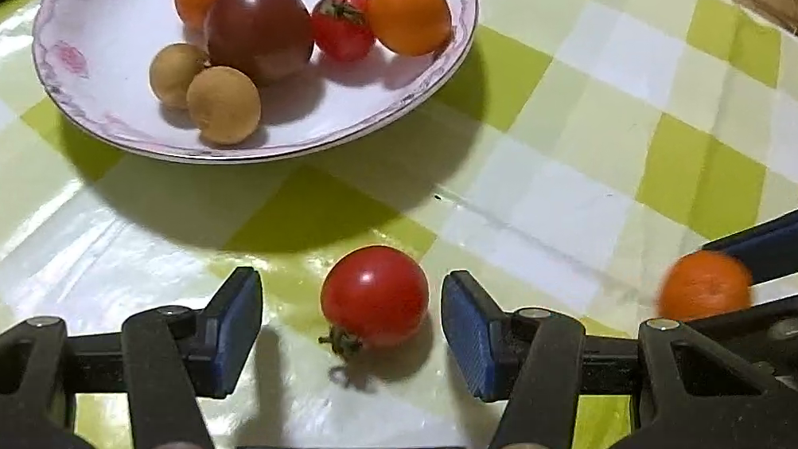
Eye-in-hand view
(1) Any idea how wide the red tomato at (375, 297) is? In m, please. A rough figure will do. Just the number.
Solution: 0.03
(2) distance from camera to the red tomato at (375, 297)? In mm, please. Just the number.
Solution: 149
